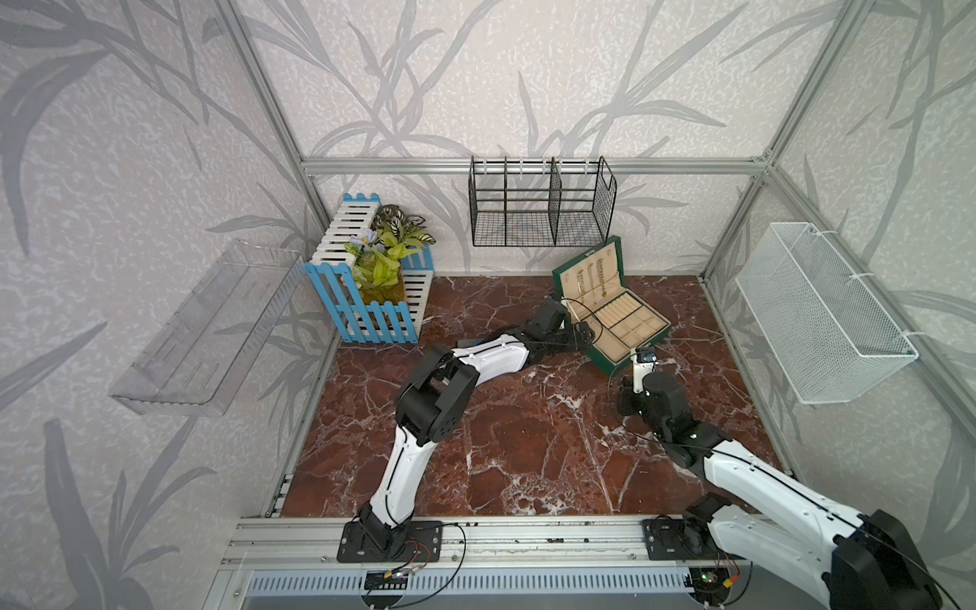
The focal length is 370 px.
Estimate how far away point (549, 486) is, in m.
0.82
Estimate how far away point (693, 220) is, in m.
1.13
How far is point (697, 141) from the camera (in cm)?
94.0
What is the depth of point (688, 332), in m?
1.09
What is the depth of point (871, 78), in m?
0.71
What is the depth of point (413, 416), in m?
0.56
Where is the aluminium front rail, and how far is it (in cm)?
(281, 543), 76.3 cm
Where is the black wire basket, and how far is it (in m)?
(514, 203), 1.078 m
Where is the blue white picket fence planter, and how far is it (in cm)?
(331, 272), 86.7 cm
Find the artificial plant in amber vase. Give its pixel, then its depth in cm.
(379, 255), 89.9 cm
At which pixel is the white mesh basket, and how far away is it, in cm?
(836, 344), 63.5 cm
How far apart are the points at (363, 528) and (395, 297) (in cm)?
57.8
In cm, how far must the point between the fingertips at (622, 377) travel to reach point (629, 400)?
10.4
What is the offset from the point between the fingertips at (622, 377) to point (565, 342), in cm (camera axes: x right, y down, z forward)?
-12.9, -7.7, 2.2
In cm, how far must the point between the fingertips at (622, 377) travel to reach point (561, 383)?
18.0
